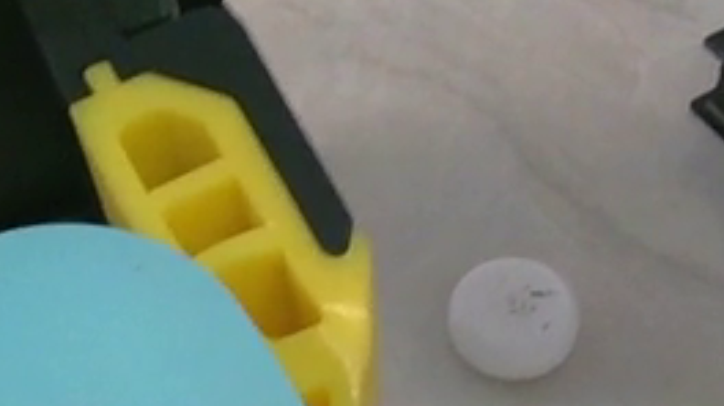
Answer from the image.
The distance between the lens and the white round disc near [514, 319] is 0.401m.
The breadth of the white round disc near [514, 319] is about 0.047m.
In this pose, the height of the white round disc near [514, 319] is 0.021m.
